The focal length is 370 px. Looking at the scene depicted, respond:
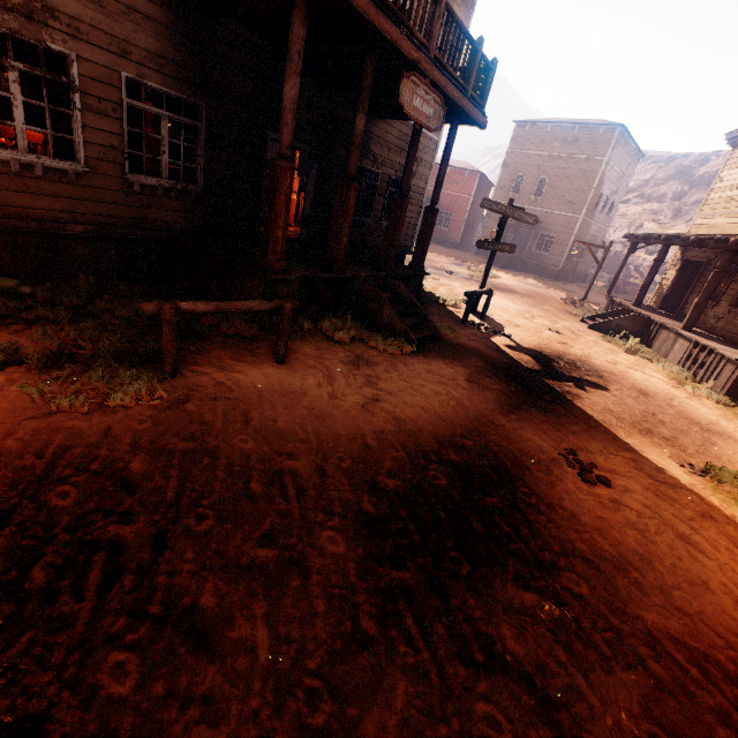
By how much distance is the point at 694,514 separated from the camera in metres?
4.25

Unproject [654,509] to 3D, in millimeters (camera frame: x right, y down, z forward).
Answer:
(3230, 1585, 4176)

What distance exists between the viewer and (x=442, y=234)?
3603 centimetres

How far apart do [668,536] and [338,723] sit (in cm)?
374

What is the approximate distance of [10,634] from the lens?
190 cm

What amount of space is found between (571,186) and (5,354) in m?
34.6

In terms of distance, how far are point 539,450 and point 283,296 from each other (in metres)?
4.71

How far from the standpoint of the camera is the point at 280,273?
20.5 ft

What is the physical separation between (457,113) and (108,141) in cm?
716

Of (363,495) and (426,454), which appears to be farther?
(426,454)

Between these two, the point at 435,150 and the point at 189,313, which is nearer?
the point at 189,313

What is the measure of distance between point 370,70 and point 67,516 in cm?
733

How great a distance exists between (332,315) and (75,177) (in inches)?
186

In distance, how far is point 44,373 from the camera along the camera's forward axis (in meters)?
3.92

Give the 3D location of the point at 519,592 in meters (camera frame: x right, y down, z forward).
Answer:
(1.14, 1.68, 2.78)

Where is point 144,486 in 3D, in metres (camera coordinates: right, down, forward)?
(-1.78, 0.93, 2.92)

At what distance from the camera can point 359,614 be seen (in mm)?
2371

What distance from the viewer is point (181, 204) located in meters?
7.25

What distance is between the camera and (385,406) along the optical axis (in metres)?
4.94

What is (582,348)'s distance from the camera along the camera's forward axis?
1068cm

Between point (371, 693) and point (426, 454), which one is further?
point (426, 454)

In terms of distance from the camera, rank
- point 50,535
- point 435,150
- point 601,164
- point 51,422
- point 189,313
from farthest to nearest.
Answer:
point 601,164
point 435,150
point 189,313
point 51,422
point 50,535

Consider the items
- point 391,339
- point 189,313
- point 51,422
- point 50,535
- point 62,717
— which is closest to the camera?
point 62,717
